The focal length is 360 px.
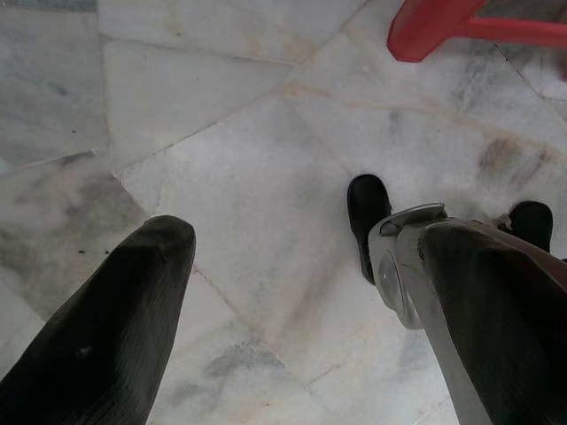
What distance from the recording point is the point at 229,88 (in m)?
0.621

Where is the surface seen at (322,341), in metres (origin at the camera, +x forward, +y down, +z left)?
(0.654, 0.233, -0.065)

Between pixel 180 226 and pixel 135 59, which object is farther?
pixel 135 59

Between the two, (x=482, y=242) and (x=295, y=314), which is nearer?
(x=482, y=242)

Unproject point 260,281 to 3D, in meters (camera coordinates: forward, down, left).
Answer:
(0.649, 0.123, 0.049)

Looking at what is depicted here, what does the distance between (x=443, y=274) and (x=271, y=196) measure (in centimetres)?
55.1

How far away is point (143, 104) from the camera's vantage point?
2.075ft

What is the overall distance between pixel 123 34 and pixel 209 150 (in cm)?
25.0

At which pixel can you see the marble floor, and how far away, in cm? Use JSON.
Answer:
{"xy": [221, 115], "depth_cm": 62.6}

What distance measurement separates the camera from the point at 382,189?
24.28 inches

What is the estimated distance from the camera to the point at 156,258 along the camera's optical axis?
0.239ft

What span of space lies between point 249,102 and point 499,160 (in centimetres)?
43.9

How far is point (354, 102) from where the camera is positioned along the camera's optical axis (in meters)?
0.612

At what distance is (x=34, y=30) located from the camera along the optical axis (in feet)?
2.082

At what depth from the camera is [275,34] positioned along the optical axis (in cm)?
60.7

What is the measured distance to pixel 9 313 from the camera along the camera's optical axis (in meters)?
0.697

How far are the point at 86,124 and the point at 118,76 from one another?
103 millimetres

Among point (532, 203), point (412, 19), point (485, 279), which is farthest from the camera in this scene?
point (532, 203)
